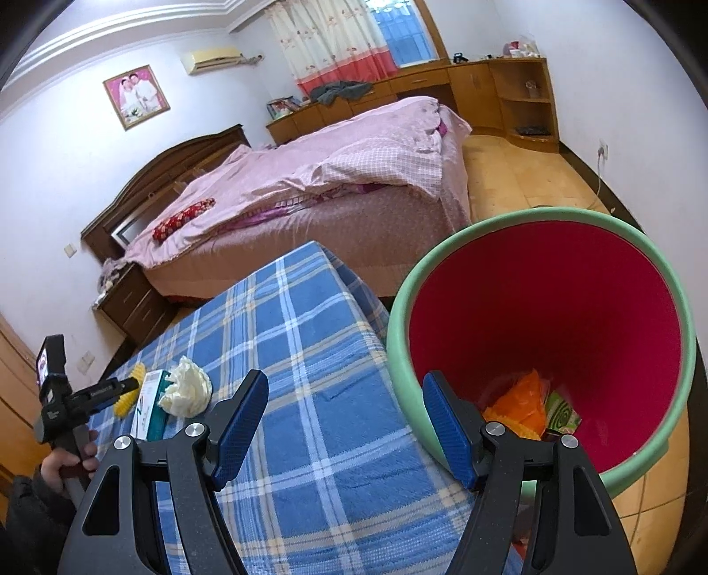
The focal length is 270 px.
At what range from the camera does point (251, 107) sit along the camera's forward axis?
2664mm

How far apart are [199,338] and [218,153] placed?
271.7 centimetres

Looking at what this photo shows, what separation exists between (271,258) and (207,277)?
0.483 meters

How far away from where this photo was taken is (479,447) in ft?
0.217

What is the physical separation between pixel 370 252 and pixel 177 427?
0.653m

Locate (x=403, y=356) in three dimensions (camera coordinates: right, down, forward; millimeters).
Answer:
(33, 32, 159)

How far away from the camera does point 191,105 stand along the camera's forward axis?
1.931 meters

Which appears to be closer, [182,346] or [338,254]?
[182,346]

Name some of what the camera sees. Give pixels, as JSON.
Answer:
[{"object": "net", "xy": [124, 407]}]

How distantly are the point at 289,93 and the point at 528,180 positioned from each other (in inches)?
124.30

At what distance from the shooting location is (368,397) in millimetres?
181

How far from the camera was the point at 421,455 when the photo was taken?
138mm

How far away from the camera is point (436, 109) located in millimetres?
1315

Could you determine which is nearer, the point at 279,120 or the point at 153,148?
the point at 153,148

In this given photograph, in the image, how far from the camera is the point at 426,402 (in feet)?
0.347

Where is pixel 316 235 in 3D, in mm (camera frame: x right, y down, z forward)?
(-94, -202, 805)

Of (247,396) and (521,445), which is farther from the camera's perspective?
(247,396)

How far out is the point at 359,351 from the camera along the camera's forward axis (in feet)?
0.699
